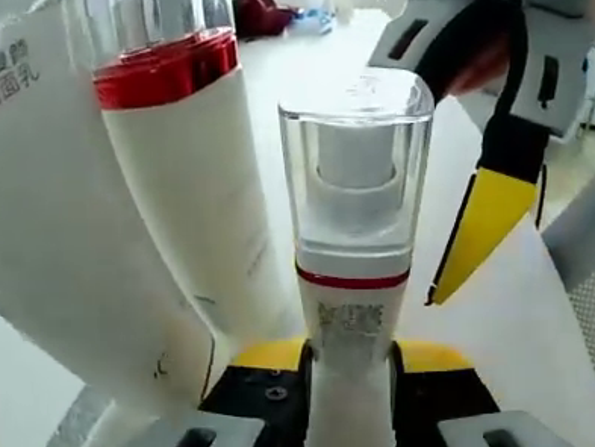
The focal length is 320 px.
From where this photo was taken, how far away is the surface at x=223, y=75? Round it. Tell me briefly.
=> 3 inches or so.
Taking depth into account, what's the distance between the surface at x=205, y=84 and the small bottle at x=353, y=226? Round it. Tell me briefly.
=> Around 2 inches.
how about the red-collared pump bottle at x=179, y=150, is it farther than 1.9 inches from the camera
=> yes
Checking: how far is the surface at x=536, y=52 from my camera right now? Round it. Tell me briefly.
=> I'd estimate 3 inches.
